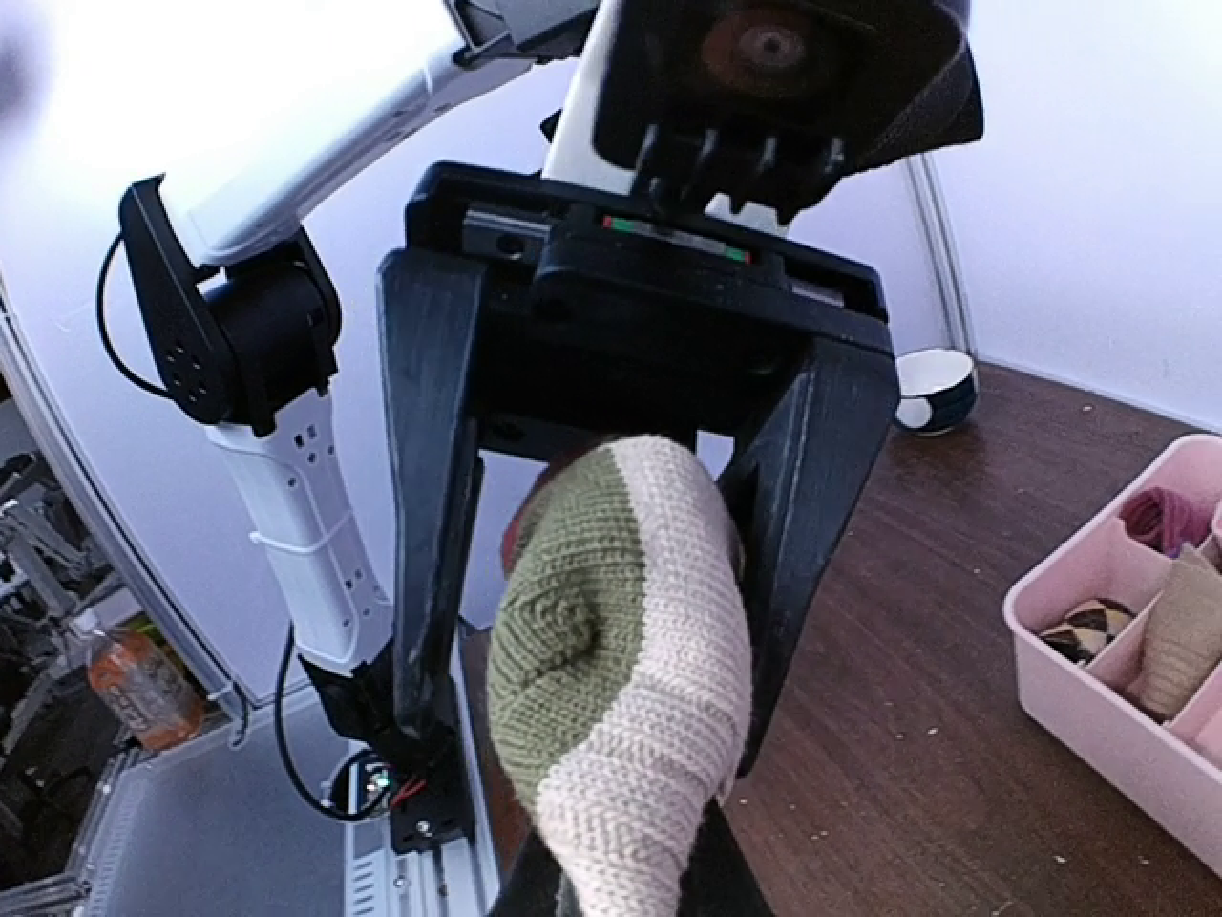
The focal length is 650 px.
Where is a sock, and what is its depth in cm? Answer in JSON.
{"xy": [621, 648], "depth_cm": 7.6}
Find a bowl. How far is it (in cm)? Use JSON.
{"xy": [940, 381], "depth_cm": 60.5}
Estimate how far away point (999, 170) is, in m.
0.586
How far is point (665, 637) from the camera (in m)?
0.077
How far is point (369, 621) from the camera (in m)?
0.402
